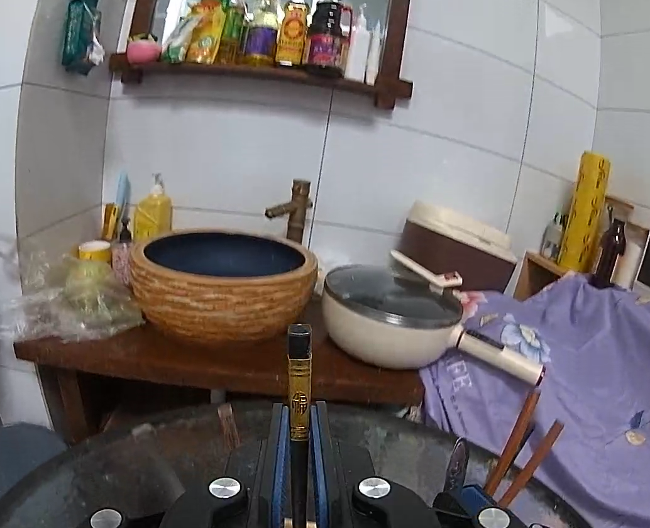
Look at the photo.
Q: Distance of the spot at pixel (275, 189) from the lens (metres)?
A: Roughly 0.996 m from the viewpoint.
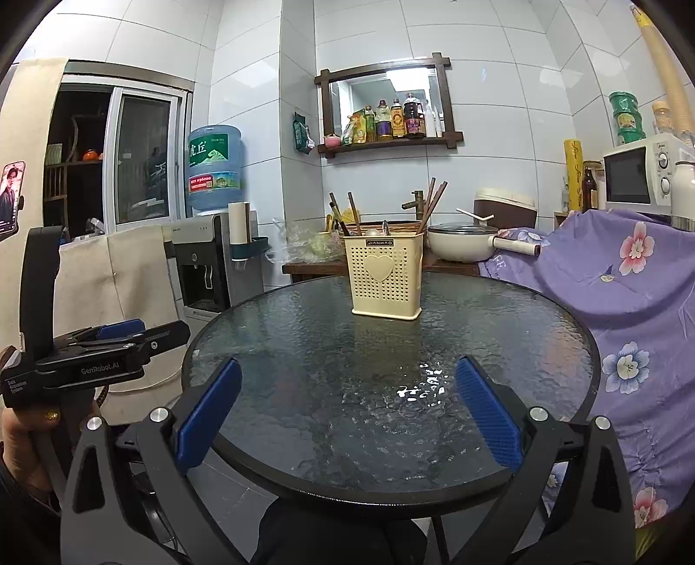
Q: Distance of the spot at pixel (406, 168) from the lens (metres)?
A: Roughly 1.281 m from the viewpoint.
